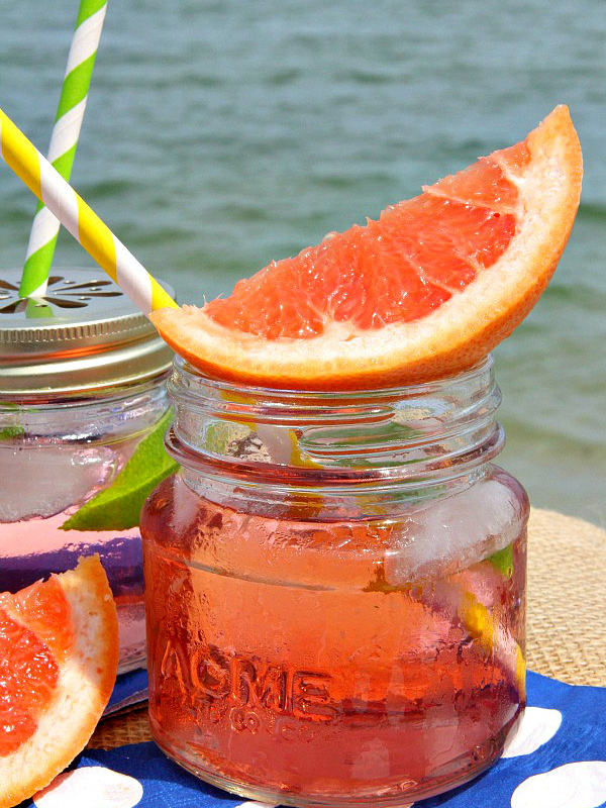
The actual distance between the grapefruit wedge on jar rim at (x=400, y=282) and the ice cube at (x=453, y=533) is close to 0.054 meters.
The camera is separated from the grapefruit wedge on jar rim at (x=400, y=282) by 0.342 meters.
Between pixel (x=491, y=241) and pixel (x=397, y=405), the distance is 0.040 meters.
